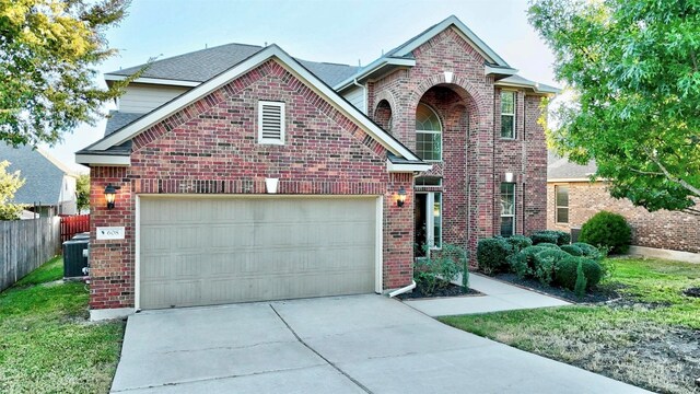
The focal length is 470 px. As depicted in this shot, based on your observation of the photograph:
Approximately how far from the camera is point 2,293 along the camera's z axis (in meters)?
11.4

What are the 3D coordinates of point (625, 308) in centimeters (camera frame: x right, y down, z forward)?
(577, 233, 984)

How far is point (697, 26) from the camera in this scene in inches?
224

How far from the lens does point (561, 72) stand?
9.57 metres

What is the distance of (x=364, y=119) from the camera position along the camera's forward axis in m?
10.1

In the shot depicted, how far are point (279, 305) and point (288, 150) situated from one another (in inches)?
124

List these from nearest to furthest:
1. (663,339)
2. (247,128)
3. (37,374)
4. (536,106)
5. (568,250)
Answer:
(37,374) < (663,339) < (247,128) < (568,250) < (536,106)

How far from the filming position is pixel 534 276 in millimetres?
12539

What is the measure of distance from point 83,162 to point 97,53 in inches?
133

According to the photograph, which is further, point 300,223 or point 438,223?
point 438,223

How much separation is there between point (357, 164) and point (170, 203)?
3908 mm

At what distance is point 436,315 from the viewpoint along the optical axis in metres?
8.93

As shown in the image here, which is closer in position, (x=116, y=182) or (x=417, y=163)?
(x=116, y=182)

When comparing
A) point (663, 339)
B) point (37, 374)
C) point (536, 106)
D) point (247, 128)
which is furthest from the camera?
point (536, 106)

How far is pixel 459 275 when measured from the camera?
1313 centimetres

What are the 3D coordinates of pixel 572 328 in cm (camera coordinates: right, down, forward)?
(387, 229, 816)

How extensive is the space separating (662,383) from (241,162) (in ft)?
24.8

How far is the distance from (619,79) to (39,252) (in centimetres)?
1720

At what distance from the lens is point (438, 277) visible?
462 inches

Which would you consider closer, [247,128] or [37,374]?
[37,374]

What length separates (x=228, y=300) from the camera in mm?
9438

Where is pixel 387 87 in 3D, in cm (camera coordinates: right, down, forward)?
(114, -332, 1415)

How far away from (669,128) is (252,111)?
754cm
